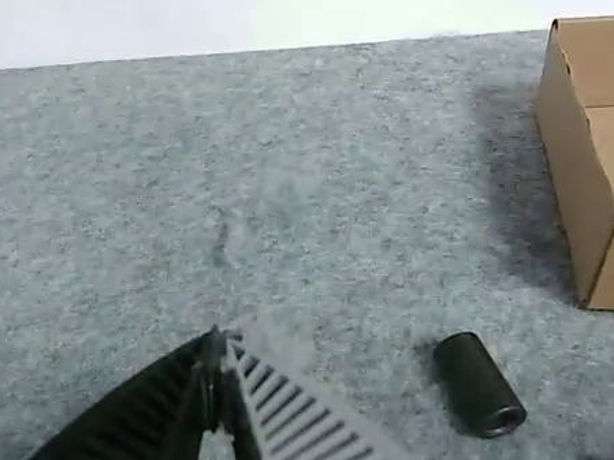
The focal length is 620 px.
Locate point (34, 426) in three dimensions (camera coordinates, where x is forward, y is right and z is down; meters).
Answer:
(0.232, -0.106, 0.077)

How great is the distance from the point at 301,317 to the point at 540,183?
0.456 ft

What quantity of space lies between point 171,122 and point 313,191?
0.407 feet

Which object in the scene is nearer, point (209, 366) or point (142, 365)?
point (209, 366)

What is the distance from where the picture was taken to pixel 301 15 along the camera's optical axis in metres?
0.439

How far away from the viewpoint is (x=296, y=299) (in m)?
0.268

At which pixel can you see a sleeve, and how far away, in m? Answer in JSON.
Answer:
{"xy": [479, 385], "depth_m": 0.212}

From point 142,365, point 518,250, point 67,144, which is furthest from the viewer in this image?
point 67,144

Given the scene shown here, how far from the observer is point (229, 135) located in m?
0.375

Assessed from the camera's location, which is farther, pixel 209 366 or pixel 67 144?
pixel 67 144

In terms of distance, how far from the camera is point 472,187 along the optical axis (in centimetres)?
31.3

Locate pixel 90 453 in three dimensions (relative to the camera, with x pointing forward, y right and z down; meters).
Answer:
(0.089, -0.032, 0.033)

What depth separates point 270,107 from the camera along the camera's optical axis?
0.394 meters

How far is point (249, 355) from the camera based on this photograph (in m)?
0.116

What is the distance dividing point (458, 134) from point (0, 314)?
0.254 meters

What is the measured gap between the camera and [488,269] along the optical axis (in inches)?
10.68

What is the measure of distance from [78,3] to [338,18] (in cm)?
19.0

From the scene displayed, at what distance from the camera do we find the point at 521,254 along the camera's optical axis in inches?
10.85
